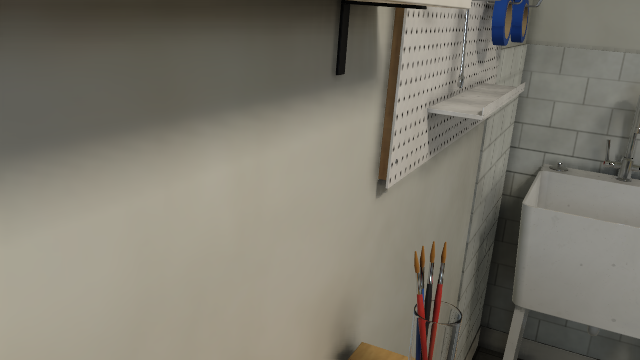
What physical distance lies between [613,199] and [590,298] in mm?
501

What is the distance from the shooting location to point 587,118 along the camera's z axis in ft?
7.062

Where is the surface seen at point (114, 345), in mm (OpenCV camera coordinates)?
(-158, 127, 445)

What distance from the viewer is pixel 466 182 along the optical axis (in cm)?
163.8

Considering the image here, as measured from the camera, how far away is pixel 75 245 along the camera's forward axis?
0.391 meters

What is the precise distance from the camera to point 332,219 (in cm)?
79.4

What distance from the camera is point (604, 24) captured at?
2.064 meters

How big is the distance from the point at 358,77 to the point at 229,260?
13.08 inches

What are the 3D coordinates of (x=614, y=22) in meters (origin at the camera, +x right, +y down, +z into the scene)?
(1.039, -0.555, 2.049)

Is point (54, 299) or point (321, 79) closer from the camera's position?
point (54, 299)

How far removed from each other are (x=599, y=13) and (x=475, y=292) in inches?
43.39

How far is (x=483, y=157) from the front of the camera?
1775 millimetres

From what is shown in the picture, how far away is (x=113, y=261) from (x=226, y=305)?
0.590 ft

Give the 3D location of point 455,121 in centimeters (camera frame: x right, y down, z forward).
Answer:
(29.4, -12.7, 125.9)

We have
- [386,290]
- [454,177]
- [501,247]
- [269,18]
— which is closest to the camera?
[269,18]

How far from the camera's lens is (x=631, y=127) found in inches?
82.48

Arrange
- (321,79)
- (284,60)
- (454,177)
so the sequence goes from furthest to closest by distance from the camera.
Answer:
(454,177) > (321,79) > (284,60)

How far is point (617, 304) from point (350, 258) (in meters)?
1.171

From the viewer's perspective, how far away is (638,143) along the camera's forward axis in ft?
6.880

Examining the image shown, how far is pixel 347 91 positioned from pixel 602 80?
1.686 metres

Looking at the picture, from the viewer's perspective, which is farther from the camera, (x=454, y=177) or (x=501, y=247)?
(x=501, y=247)

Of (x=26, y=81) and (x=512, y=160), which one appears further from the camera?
(x=512, y=160)

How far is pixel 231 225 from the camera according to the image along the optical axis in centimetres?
56.4
